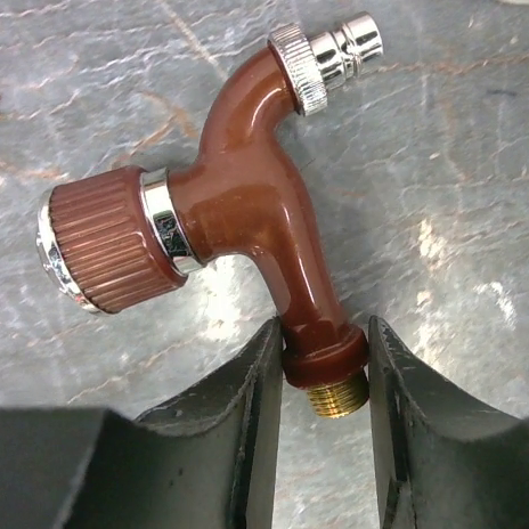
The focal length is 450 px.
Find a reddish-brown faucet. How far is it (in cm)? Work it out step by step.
Pixel: (124, 234)
Edge pixels: (44, 203), (314, 214)
Apparent span = sqrt((314 - 44)^2 + (214 - 203)^2) = 270 px
Physical span: about 7.1 cm
Depth = focal length * physical span / apparent span = 450 * 7.1 / 270 = 11.8 cm
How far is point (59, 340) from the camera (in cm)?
15.5
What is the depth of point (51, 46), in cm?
13.4
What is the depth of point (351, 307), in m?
0.15
